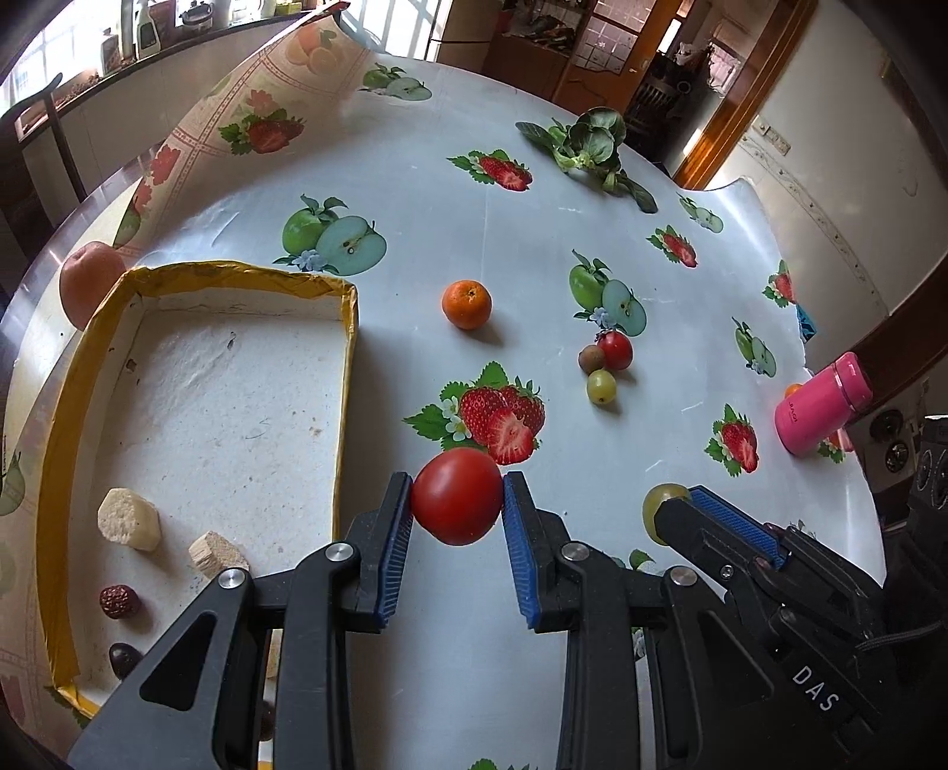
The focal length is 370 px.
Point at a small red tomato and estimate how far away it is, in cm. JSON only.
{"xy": [459, 490], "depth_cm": 10.9}
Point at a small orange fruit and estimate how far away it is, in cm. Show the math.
Location: (466, 300)
Opposite edges: (453, 283), (480, 325)
Span in pixels = sqrt((480 - 453)**2 + (325 - 283)**2) = 50 px
Actual span ~ 3.6 cm
Depth = focal length * actual span / span in pixels = 370 * 3.6 / 50 = 26.6 cm
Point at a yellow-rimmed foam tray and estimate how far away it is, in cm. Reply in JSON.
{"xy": [205, 388], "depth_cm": 19.9}
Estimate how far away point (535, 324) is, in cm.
28.6
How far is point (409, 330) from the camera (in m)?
0.257
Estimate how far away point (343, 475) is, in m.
0.201
